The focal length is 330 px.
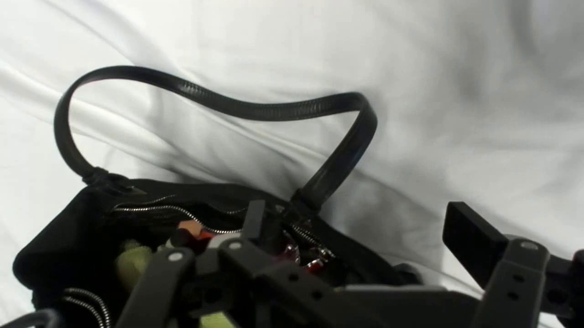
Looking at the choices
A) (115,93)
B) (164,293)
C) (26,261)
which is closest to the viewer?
(164,293)

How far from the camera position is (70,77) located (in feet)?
1.120

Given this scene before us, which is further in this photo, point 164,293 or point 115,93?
point 115,93

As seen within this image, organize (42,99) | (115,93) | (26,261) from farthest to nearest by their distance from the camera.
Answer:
(42,99)
(115,93)
(26,261)

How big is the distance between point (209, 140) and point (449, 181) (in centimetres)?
21.1

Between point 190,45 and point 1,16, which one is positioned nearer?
point 190,45

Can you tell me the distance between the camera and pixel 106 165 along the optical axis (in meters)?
0.373

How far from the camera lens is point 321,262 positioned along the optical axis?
0.254 meters

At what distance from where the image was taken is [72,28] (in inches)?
12.54

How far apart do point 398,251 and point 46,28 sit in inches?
15.67

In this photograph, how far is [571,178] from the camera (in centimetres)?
23.5

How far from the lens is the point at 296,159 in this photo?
29.1 cm

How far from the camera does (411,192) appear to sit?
10.54 inches

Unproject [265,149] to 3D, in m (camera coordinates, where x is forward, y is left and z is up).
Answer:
(0.299, 0.025, 0.015)

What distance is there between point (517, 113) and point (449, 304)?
19.3cm

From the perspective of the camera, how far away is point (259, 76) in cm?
27.9

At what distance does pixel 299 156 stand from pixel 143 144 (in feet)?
0.537

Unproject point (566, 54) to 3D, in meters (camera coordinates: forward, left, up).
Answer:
(0.209, -0.171, 0.070)

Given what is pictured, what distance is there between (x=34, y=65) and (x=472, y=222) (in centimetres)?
42.4

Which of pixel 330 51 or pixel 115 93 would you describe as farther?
pixel 115 93

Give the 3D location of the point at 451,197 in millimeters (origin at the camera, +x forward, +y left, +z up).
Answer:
(263, -124, -25)

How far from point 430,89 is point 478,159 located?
0.208 feet

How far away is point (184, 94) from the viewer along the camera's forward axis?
0.301 m
